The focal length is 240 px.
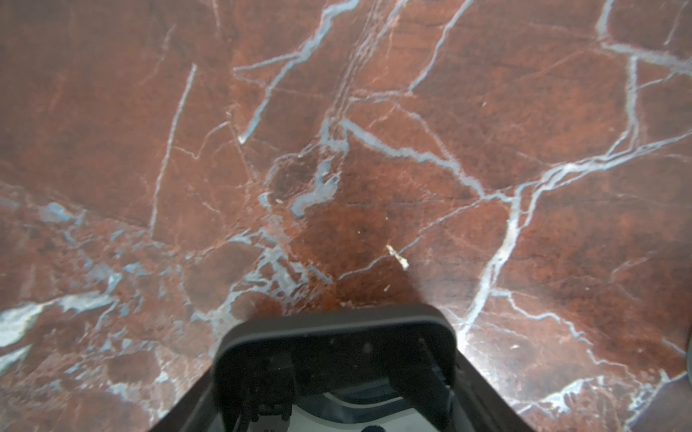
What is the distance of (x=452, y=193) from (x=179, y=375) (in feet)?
0.421

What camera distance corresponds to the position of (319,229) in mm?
94

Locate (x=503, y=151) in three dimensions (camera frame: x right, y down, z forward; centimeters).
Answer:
(6.1, -2.3, 9.3)

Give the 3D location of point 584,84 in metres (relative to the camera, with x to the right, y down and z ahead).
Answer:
(0.091, -0.046, 0.092)

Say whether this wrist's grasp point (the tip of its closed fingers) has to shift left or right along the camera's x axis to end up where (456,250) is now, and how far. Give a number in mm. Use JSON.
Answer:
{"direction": "right", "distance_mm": 46}

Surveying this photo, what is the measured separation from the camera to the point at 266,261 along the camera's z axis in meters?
0.094

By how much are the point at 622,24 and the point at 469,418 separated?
140 millimetres

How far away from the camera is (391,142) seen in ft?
0.299

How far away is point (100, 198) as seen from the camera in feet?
0.291

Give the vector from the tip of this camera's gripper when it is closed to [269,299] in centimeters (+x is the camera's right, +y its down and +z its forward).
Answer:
(-2.9, -2.0, 0.2)

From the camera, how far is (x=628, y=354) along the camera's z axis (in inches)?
4.20

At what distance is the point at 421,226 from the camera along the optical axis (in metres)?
0.095

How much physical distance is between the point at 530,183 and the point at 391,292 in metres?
0.068

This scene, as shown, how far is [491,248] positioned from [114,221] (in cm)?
14.5

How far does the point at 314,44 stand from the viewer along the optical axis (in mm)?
86

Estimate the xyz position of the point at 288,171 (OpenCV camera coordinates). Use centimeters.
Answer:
(-2.1, -1.5, 9.1)

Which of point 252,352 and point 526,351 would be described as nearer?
point 252,352

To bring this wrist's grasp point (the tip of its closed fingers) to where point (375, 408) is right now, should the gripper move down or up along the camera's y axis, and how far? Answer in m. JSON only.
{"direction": "down", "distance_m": 0.019}

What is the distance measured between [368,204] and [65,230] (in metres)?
0.113

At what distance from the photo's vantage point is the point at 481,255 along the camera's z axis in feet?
0.322

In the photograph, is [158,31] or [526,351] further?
[526,351]

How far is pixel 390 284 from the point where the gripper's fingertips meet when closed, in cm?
3.1

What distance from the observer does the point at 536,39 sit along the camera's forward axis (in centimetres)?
8.9

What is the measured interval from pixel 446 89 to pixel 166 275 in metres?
0.124
